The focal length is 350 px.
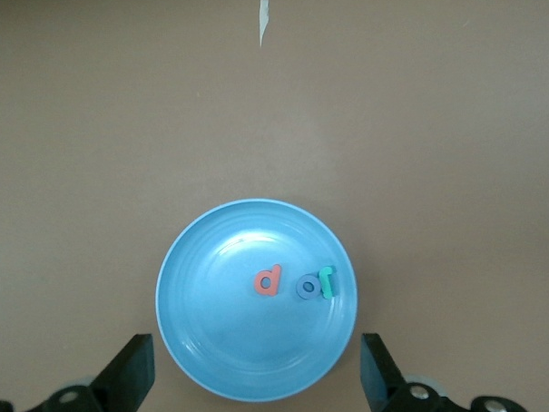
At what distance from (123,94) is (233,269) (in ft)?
0.72

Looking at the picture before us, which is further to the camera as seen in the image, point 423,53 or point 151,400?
point 423,53

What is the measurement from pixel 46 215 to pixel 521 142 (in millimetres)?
517

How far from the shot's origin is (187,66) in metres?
0.38

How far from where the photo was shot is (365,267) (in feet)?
1.21

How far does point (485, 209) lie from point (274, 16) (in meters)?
0.31

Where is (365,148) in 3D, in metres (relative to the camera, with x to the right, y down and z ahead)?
(0.098, -0.062, 0.378)

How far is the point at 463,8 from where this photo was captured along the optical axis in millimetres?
390

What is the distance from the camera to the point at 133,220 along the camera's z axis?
0.37m

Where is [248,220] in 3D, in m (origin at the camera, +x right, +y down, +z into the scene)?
(-0.027, 0.015, 0.362)

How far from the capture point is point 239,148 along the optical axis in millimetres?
375

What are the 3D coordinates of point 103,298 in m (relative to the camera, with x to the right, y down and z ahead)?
(-0.175, 0.095, 0.362)

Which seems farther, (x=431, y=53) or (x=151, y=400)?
(x=431, y=53)

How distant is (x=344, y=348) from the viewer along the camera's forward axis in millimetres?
340

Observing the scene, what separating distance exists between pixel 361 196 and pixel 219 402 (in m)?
0.26

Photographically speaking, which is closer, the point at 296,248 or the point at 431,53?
the point at 296,248

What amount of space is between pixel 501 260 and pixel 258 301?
265 mm

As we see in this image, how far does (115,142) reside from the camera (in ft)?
1.22

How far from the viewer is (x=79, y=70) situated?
0.38 meters

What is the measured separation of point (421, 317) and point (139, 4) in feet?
1.49

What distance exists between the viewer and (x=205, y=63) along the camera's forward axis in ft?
1.25
